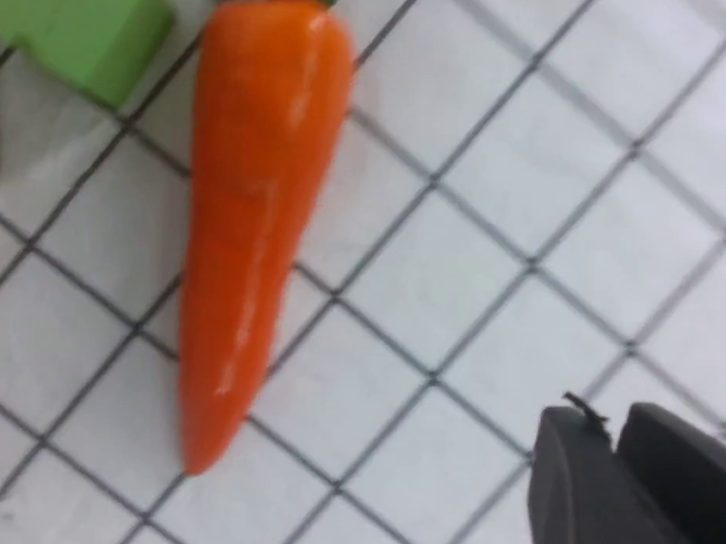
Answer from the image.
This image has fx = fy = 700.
What depth would a depth sensor at the camera report for the orange carrot? Answer in centimeters. Leave out the unit. Not visible? Then just say missing.
19.2

How far away from the viewer does point (199, 24) sit? Answer in centimeters. Leave out the unit.
21.7

